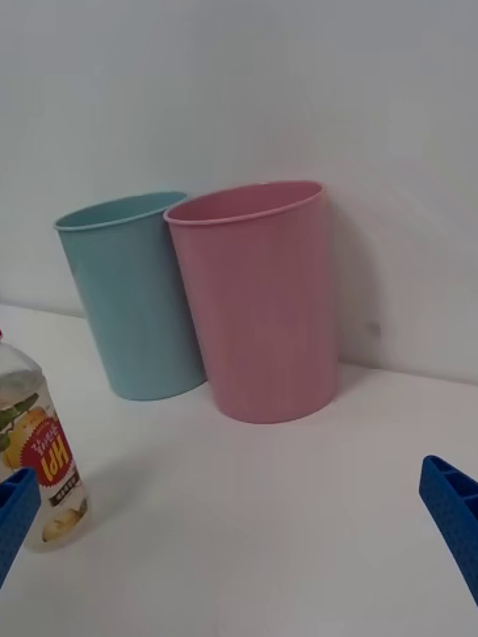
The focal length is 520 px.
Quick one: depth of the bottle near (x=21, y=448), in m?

It's about 0.392 metres away.

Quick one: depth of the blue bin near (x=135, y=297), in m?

It's about 0.579 metres away.

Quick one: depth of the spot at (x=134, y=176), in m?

It's about 0.728 metres away.

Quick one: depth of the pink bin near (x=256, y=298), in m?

It's about 0.493 metres away.

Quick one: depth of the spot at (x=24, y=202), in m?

It's about 0.920 metres away.

